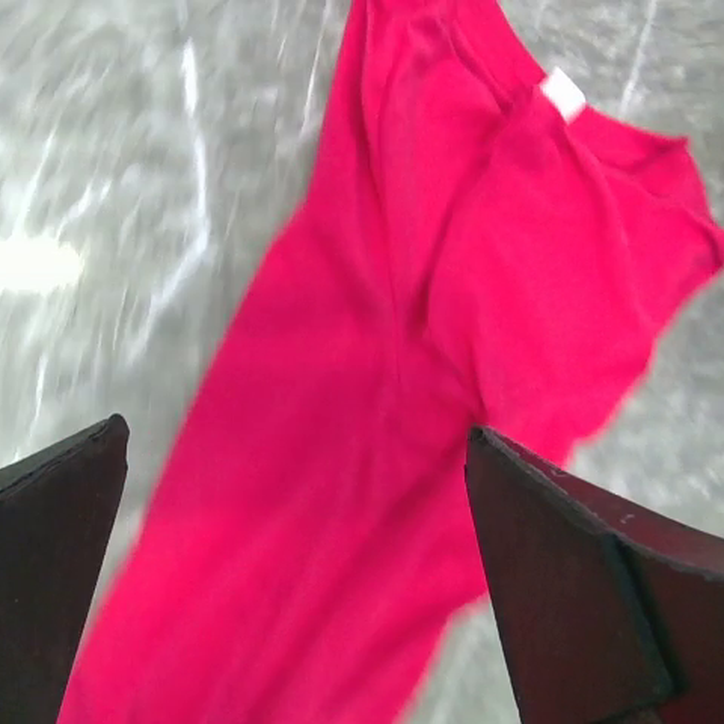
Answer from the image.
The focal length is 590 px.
### Give me the side offset to the crimson-red t-shirt at (486, 257), measured from the fingertips. No need to be exact.
right 10 cm

### Sideways adjustment for the white label at (558, 89)? No need to be exact.
right 14 cm

### Report the distance the crimson-red t-shirt at (486, 257) lies ahead of the fingertips along the gripper's heading. No need to be exact.
18 cm

### What's the approach distance from the fingertips to the white label at (558, 89)? No need to be exact.
25 cm

